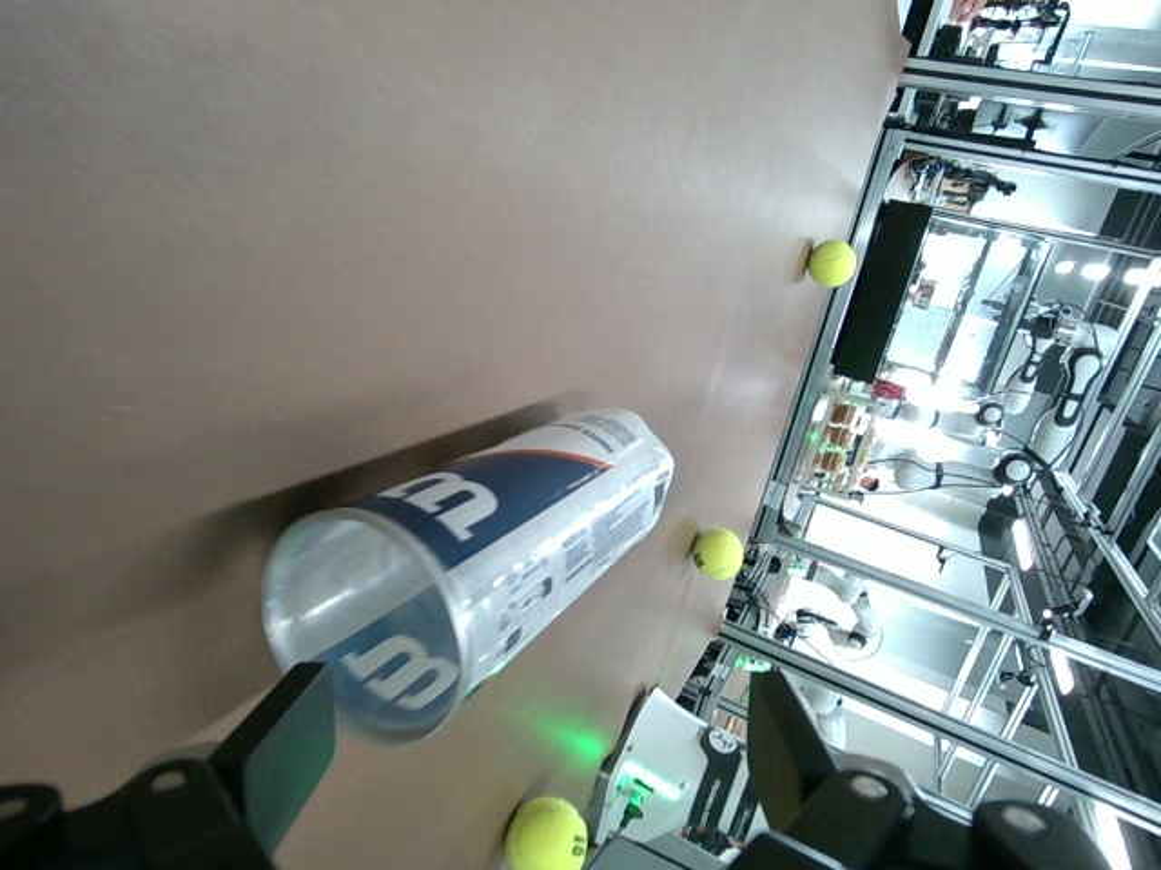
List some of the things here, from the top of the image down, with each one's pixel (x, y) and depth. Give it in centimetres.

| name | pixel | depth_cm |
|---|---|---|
| yellow tennis ball | [831, 263] | 100.3 |
| yellow tennis ball | [717, 551] | 92.3 |
| clear plastic tennis ball can | [414, 593] | 21.9 |

